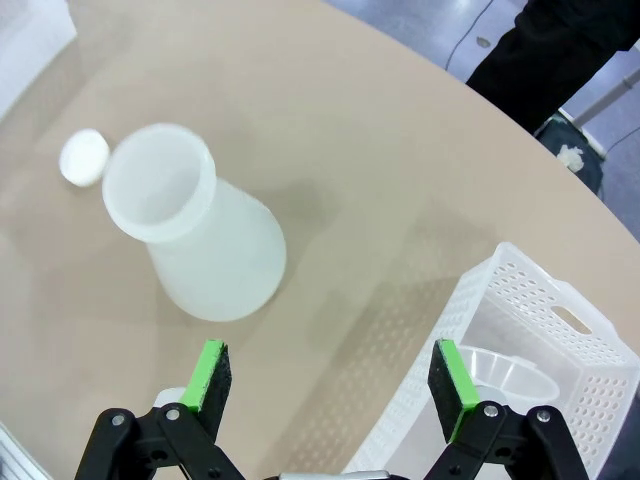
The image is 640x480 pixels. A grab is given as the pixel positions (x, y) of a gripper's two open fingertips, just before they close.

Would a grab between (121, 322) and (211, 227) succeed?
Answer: No

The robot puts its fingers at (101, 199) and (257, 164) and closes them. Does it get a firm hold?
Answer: Yes

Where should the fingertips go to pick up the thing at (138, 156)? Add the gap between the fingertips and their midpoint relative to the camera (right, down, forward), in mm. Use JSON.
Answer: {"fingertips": [[142, 262], [235, 166]], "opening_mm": 61, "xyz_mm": [-60, -15, 156]}

